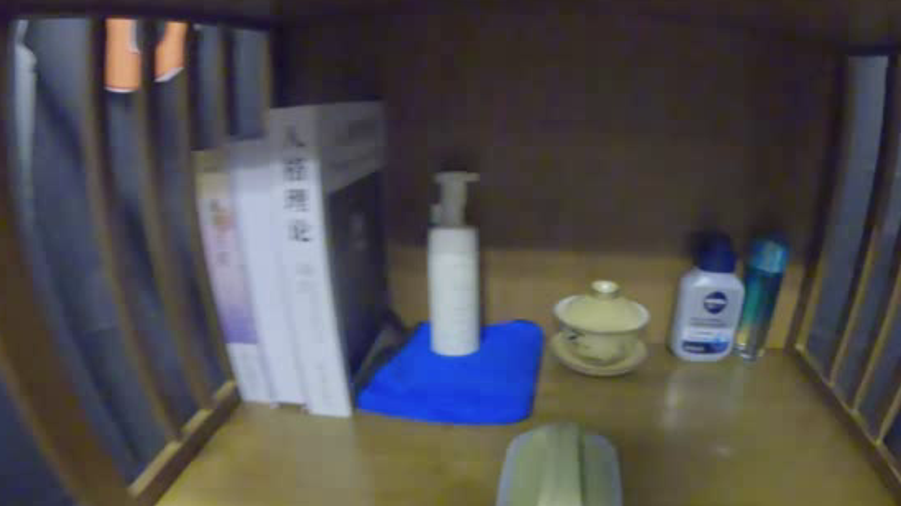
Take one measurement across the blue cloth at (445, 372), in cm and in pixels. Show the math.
True span: about 13.1 cm
Edge pixels: (377, 372), (536, 372)
Apparent span = 536 - 377 = 159 px
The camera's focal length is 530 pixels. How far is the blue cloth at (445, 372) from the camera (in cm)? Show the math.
Depth = focal length * true span / apparent span = 530 * 13.1 / 159 = 43.7 cm
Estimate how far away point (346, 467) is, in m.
0.34
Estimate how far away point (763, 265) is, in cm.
46.3
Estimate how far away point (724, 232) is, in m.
0.48
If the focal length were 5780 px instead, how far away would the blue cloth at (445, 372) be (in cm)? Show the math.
Depth = focal length * true span / apparent span = 5780 * 13.1 / 159 = 476.2 cm
